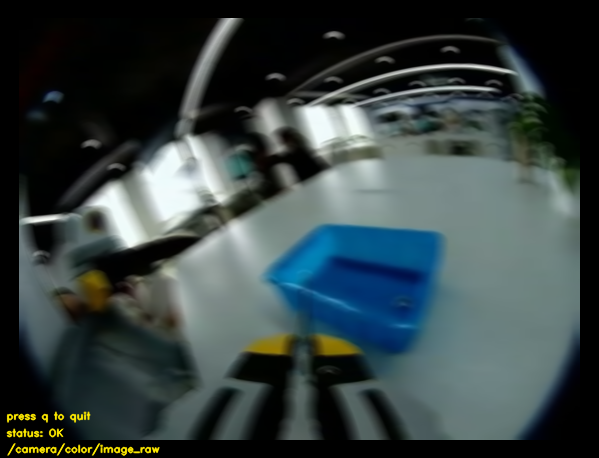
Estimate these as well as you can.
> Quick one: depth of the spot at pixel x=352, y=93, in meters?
approx. 3.93 metres
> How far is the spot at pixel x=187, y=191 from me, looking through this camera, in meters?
approx. 0.84 metres
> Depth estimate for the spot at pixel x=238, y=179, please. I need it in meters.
approx. 1.79 metres
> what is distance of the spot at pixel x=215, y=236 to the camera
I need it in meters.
approx. 0.70 metres
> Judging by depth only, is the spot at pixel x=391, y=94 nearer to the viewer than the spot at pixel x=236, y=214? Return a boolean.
false
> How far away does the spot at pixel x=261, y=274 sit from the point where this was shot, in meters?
approx. 0.32 metres
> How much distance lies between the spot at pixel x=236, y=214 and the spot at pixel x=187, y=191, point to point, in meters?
approx. 1.78 metres
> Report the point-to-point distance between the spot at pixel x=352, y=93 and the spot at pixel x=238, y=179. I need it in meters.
approx. 4.72 metres
